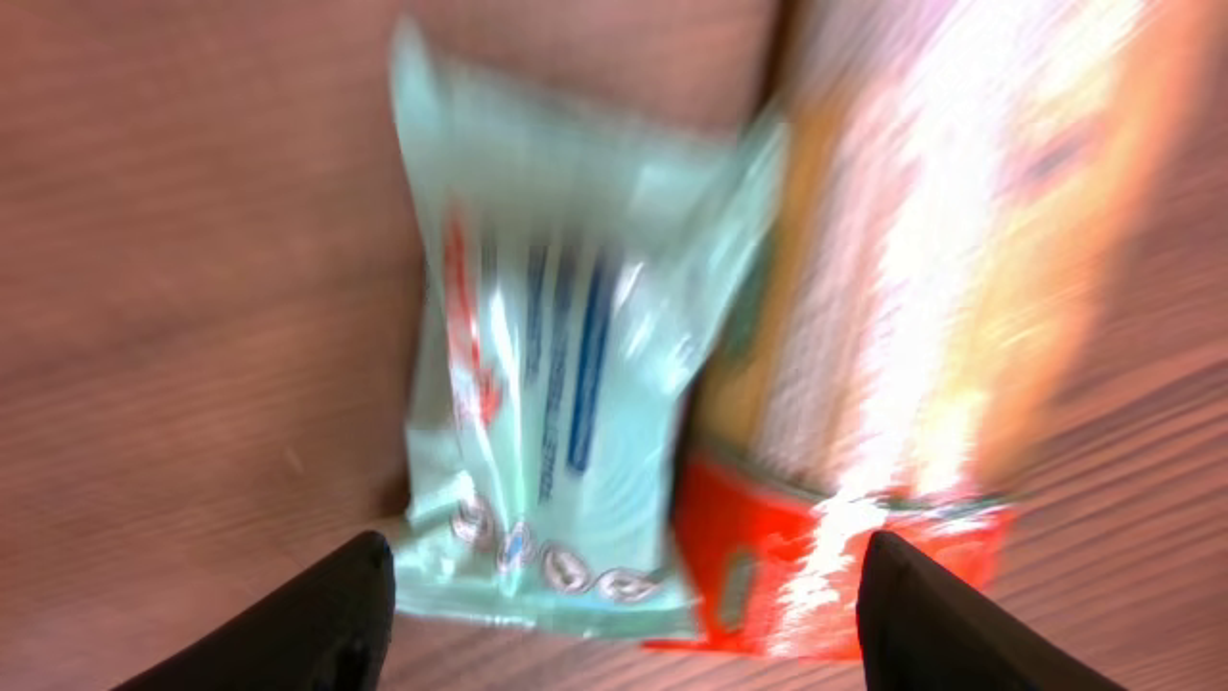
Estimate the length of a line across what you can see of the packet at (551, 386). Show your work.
Actual size ≈ 11.8 cm
Edges: (521, 624), (588, 106)
Apparent size = sqrt((588 - 521)^2 + (624 - 106)^2) = 522 px
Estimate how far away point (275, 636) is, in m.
0.07
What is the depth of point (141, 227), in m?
0.13
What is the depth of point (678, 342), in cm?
11.9
